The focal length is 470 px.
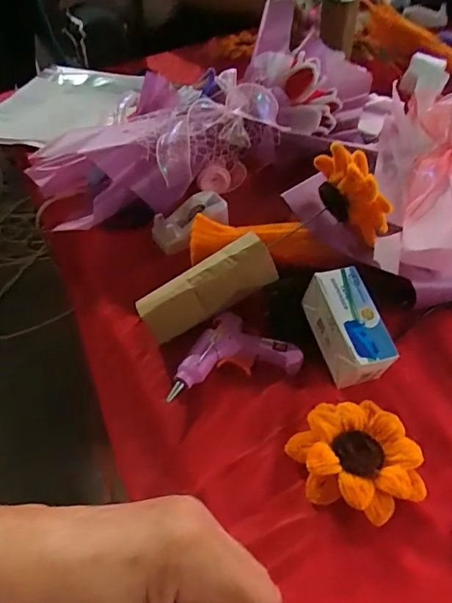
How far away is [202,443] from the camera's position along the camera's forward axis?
1.484 ft

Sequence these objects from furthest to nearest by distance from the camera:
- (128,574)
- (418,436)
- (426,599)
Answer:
(418,436)
(426,599)
(128,574)

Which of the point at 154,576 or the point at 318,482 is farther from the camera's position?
the point at 318,482

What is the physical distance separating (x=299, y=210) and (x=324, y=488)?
1.085 feet

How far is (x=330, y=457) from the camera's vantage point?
398 millimetres

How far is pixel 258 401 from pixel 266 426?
27 millimetres

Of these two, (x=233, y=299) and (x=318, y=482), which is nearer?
(x=318, y=482)

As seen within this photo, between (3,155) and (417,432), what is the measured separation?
1.69 m

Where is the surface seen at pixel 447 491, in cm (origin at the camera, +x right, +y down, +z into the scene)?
(18.8, 16.1, 40.0)

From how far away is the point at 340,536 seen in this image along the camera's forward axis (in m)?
0.38

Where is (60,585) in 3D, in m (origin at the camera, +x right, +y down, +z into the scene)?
(-0.060, 0.104, 0.172)

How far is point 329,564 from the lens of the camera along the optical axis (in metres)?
0.37

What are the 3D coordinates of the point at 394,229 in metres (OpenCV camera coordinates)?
(0.196, -0.084, 0.550)

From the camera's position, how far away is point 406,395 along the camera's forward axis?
45.7 cm

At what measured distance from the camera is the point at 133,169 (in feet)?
1.99

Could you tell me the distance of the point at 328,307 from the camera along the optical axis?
46.1 centimetres

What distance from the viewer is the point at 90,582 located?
0.17m

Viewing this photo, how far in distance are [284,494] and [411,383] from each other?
16.8 centimetres

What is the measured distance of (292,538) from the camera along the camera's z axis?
1.261ft

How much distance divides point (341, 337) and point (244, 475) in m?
0.16

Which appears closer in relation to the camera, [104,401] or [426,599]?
[426,599]

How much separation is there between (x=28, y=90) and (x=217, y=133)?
568mm

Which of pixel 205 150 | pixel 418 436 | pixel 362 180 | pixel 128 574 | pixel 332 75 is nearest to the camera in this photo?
pixel 128 574
